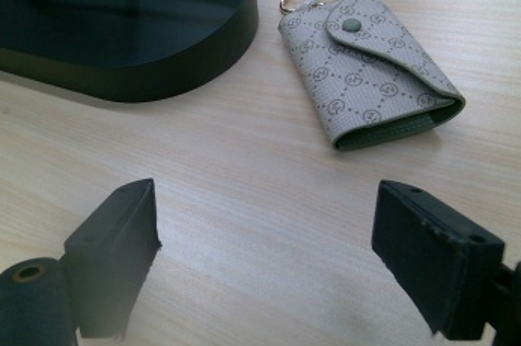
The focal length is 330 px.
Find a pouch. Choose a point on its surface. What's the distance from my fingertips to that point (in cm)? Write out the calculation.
Where the fingertips would meet: at (261, 203), depth ≈ 11.2 cm
Pouch: at (371, 66), depth ≈ 16.7 cm
Ahead = object depth − fingertip depth = 16.7 − 11.2 = 5.5 cm
Right of the fingertips ≈ 6.1 cm
Down from the fingertips ≈ -6.6 cm
Distance = √(ahead² + right² + down²) = √(5.5² + 6.1² + (-6.6)²) = 10.5 cm
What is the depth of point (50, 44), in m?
0.262
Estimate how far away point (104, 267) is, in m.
0.068
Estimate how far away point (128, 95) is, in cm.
20.6
